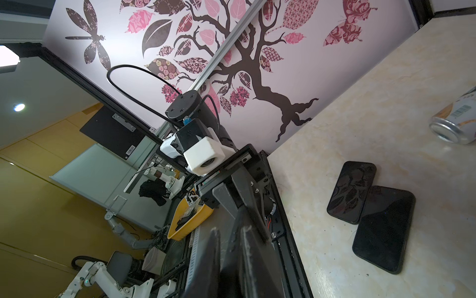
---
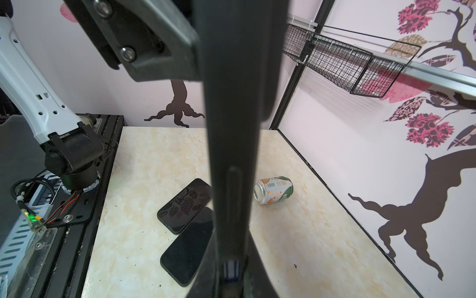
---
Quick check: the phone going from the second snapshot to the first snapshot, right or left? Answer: right
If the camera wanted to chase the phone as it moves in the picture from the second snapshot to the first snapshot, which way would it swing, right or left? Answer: right
